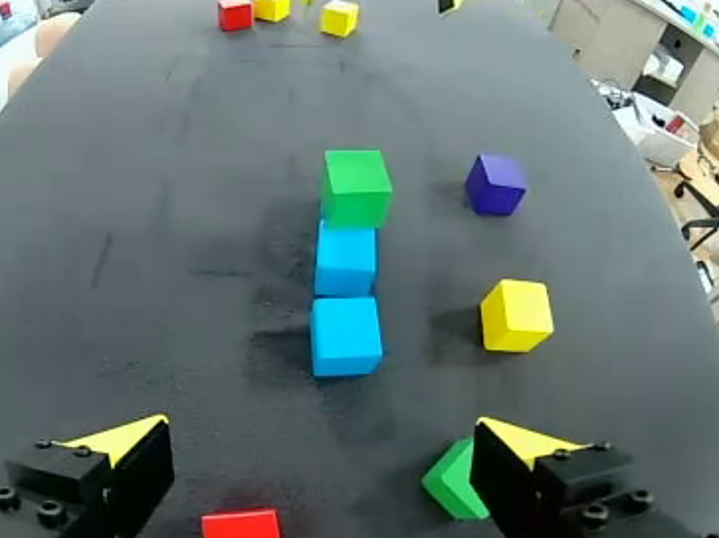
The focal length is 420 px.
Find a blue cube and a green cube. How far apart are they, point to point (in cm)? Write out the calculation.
Blue cube: pixel (343, 327), depth ≈ 19.4 cm
Green cube: pixel (355, 175), depth ≈ 20.5 cm
Difference in the image plane ≈ 7.5 cm
Depth difference = 20.5 − 19.4 = 1.1 cm
Straight-line distance = √(difference in the image plane² + depth difference²) = √(7.5² + 1.1²) = 7.6 cm
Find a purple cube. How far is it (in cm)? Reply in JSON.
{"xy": [496, 179], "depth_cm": 25.6}
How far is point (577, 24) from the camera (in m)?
1.44
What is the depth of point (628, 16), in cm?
119.3
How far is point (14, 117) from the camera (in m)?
0.30
